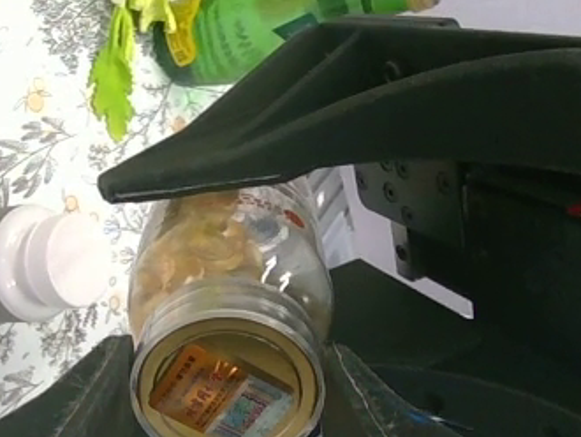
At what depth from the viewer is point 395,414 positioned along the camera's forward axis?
0.10 metres

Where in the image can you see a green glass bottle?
(284, 4)

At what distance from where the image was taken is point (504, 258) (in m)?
0.17

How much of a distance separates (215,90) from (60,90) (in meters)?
0.18

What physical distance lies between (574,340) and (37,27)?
331 mm

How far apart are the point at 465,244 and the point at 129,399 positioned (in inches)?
3.88

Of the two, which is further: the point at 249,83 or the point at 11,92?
the point at 11,92

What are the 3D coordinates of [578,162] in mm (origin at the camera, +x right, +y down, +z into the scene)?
(51, -10, 129)

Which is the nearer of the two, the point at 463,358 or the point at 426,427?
the point at 426,427

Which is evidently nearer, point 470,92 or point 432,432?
point 432,432

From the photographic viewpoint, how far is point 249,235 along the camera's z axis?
0.510ft

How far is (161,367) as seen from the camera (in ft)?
0.43

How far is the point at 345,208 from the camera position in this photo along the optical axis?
0.78 metres

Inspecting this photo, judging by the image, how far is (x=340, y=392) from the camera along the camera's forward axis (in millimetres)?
121

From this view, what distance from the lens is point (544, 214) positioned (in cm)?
15.9

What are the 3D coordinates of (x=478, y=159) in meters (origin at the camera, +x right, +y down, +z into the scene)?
(0.037, -0.012, 0.143)

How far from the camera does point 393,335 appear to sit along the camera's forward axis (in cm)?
19.0
